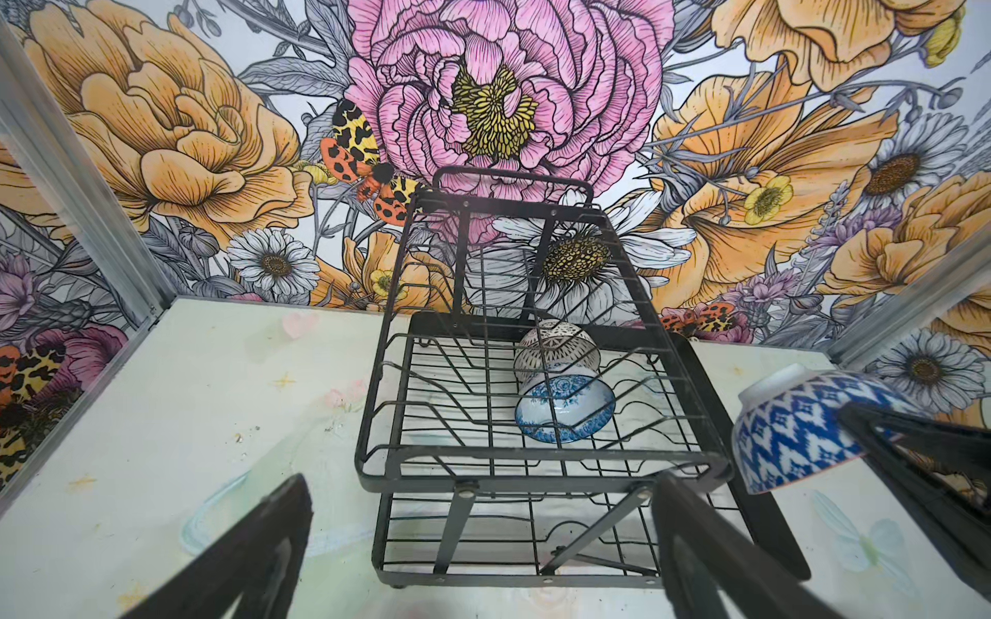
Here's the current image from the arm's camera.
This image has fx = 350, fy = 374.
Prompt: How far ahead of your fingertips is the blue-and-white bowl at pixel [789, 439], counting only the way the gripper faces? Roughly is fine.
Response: 10 centimetres

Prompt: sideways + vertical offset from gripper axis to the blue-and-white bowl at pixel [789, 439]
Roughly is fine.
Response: right by 20 centimetres, down by 9 centimetres

